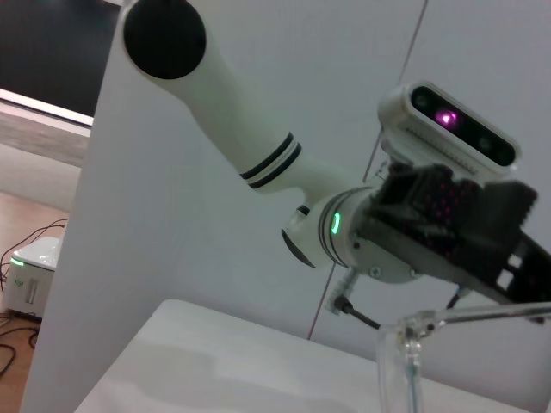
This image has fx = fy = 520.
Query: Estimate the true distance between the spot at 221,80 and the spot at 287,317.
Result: 46.3 cm
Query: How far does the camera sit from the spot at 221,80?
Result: 41.8 cm
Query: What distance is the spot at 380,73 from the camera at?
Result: 72.1 cm
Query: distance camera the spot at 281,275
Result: 77.8 cm
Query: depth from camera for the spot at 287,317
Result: 79.1 cm
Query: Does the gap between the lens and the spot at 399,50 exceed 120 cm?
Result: No
